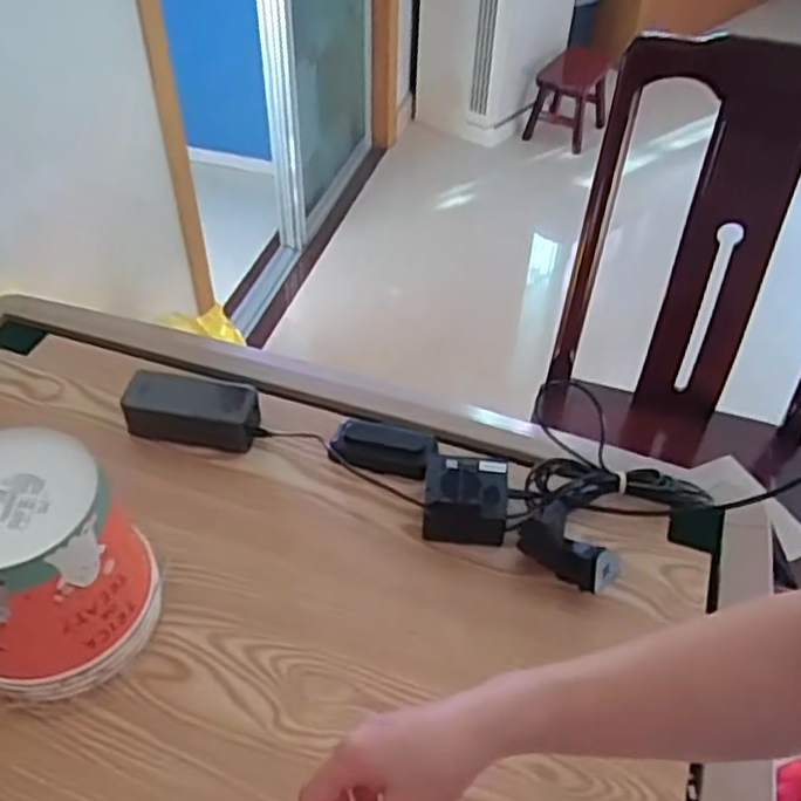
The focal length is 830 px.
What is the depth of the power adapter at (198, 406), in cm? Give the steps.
Edge pixels: (120, 399), (261, 422)
True size ≈ 14.7 cm
Size in pixels = √((261 − 120)² + (422 − 399)²) = 143 px
Distance = focal length × true size ÷ size in pixels = 830 × 14.7 ÷ 143 = 85.3 cm
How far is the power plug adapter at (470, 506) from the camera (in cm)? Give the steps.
Edge pixels: (465, 456), (465, 544)
True size ≈ 8.3 cm
Size in pixels = 544 − 456 = 88 px
Distance = focal length × true size ÷ size in pixels = 830 × 8.3 ÷ 88 = 78.3 cm
